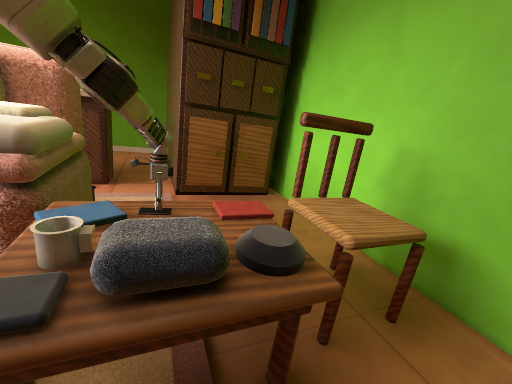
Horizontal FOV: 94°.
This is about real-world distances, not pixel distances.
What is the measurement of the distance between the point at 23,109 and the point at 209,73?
1.526 metres

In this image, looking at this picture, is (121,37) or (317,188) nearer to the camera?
(317,188)

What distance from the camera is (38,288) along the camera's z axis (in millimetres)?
462

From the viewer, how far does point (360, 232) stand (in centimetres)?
95.0

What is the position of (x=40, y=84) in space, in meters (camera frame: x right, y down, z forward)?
(-1.230, -0.613, 1.355)

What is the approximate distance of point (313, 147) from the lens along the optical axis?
8.095ft

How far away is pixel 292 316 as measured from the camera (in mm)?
654

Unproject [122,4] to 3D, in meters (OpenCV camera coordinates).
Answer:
(-2.062, -2.897, 3.668)

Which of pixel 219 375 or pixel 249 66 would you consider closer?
pixel 219 375

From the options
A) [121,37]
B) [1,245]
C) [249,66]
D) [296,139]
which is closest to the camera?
[1,245]

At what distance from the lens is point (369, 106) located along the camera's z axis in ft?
6.040

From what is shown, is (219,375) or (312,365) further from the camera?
(312,365)

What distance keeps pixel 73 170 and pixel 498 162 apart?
215.9cm

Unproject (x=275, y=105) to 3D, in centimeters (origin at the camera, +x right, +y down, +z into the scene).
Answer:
(21.3, -94.3, 258.9)

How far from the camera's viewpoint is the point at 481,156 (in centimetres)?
121.6

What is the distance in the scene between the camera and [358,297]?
4.442 ft

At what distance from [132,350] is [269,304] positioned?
30.2 centimetres

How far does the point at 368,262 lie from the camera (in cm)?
174.4

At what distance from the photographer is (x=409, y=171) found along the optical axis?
155.3 centimetres

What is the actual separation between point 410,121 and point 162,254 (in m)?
1.705

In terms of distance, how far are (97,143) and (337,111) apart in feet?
7.677

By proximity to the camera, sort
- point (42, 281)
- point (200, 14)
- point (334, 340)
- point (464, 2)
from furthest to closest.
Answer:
point (200, 14) → point (464, 2) → point (334, 340) → point (42, 281)

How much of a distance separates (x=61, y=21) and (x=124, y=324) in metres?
0.558
